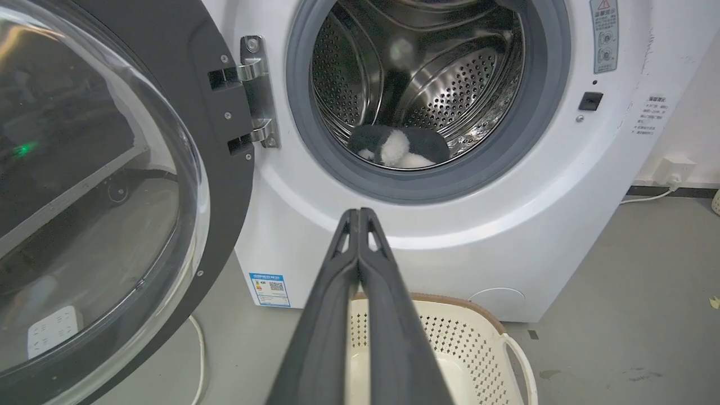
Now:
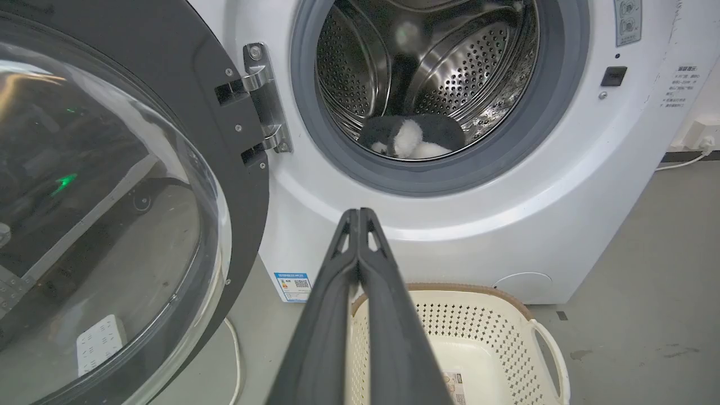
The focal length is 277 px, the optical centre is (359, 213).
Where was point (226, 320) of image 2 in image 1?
[192, 319]
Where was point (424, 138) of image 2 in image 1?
[410, 149]
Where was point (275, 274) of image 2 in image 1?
[250, 275]
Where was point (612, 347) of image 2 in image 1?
[580, 367]
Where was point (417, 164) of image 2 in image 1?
[402, 173]
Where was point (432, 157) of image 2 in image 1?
[417, 168]
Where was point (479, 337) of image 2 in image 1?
[451, 351]
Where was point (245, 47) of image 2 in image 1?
[243, 38]
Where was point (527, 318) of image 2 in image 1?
[500, 332]
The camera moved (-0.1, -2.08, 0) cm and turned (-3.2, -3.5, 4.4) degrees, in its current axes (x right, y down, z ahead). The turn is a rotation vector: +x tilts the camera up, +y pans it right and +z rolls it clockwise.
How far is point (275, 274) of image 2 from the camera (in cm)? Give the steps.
Same point in image 1: (250, 275)
Lens distortion: small
Corrected for the turn = (250, 275) rotated by (3.2, 3.5, -4.4) degrees = (274, 265)
Parallax in y = 265 - 274 = -9 px, too small to triangulate
Depth by eye: about 60.1 cm
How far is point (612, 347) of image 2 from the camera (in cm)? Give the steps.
Same point in image 1: (580, 367)
Lens distortion: too large to triangulate
Depth by eye: about 55.5 cm
